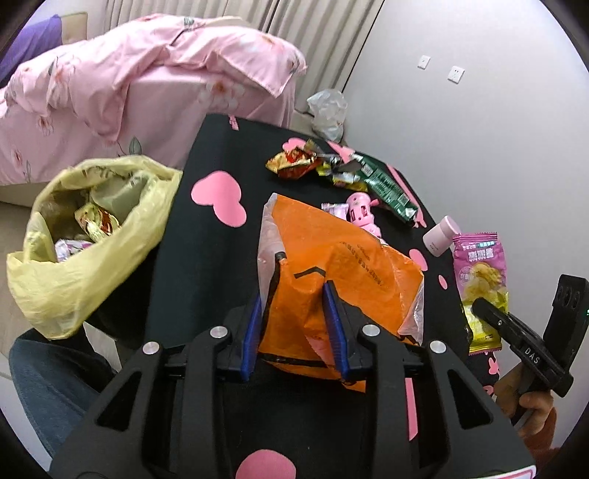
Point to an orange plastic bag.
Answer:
[350, 265]

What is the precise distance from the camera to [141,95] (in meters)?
0.354

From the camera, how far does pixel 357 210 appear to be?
0.297 meters

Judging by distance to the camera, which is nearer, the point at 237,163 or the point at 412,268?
the point at 412,268

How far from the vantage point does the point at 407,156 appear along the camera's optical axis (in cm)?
104.9

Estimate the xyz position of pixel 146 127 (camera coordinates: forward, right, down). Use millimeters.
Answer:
(416, -348, -258)

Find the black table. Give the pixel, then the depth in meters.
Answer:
(220, 228), 0.219 meters

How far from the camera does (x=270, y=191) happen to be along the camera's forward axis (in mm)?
290

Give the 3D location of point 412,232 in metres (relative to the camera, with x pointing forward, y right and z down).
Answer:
(0.379, 0.224, -0.005)

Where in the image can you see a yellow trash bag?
[92, 258]

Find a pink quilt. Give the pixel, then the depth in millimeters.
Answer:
[129, 81], 313 millimeters

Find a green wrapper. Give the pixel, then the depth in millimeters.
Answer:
(387,188), 356 millimeters

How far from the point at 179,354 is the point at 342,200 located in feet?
1.043

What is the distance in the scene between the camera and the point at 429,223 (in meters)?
0.443

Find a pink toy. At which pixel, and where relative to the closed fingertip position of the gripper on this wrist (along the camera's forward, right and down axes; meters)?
(363,210), offset (0.164, 0.097, -0.069)

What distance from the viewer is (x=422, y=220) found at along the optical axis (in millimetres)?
435

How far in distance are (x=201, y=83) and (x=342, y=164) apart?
34.6cm

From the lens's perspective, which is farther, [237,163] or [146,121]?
[146,121]

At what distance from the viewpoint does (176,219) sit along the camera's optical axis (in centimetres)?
20.7

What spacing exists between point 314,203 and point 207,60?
0.387 m

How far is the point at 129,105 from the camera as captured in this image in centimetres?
35.9

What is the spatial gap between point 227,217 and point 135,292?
12.1cm

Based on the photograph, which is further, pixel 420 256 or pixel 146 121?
pixel 146 121
